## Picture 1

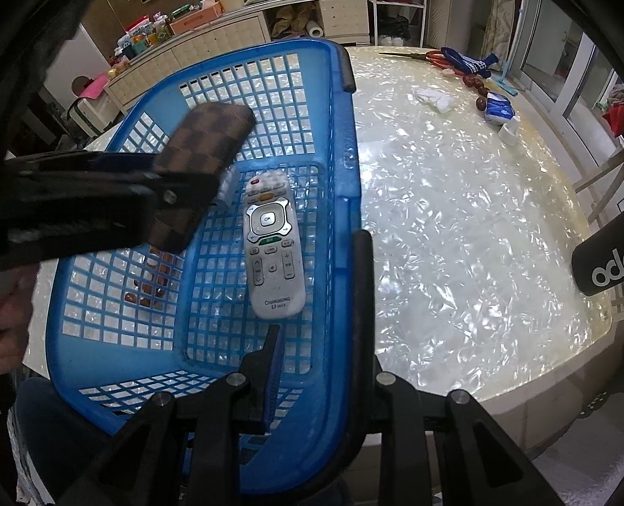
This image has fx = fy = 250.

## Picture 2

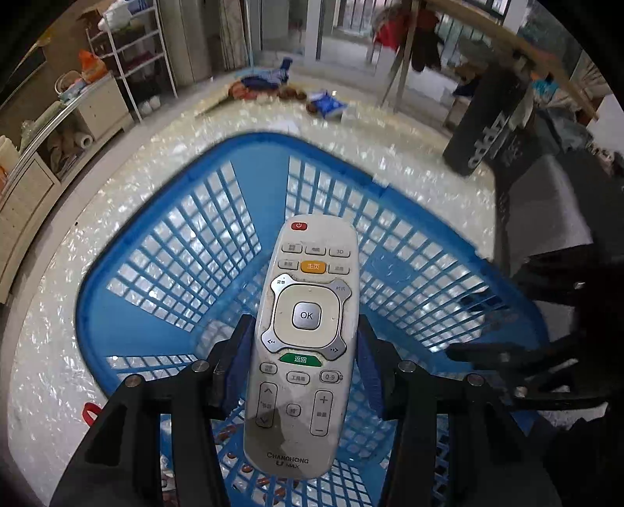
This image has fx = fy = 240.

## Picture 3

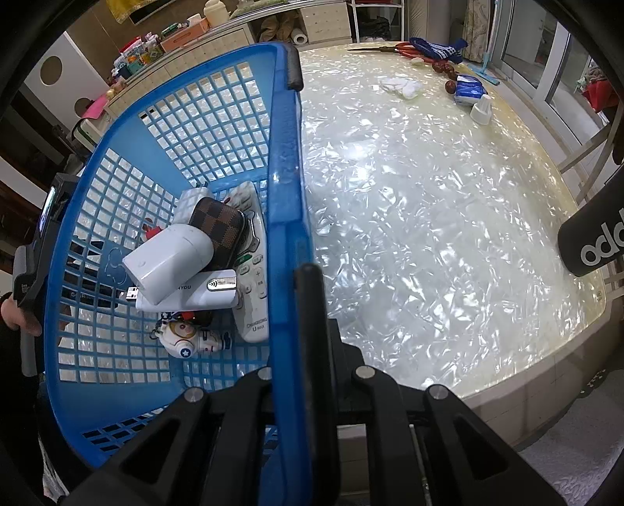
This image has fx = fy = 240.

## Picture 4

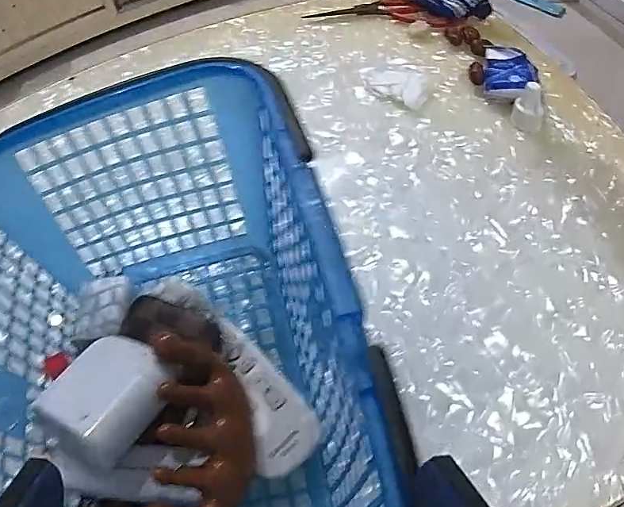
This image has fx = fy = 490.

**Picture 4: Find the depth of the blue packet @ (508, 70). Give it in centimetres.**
around 38.5 centimetres

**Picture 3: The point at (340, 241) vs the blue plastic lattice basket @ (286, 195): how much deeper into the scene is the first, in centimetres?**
around 17.8 centimetres

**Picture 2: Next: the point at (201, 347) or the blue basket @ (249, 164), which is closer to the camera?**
the blue basket @ (249, 164)

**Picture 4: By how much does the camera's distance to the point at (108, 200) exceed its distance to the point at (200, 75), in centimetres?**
around 4.2 centimetres

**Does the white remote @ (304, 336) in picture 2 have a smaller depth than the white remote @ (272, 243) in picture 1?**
yes

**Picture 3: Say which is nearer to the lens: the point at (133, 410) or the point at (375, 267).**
the point at (133, 410)

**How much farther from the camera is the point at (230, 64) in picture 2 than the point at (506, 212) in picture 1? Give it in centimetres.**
104.1 centimetres

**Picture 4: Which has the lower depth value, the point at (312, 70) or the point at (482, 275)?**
the point at (482, 275)

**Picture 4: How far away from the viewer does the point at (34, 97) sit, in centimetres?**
around 49.4 centimetres

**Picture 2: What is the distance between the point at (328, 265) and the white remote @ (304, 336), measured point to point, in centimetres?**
around 3.7 centimetres

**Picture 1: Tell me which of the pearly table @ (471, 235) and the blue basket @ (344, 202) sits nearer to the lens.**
the blue basket

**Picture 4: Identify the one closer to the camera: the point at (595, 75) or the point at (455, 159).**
the point at (455, 159)

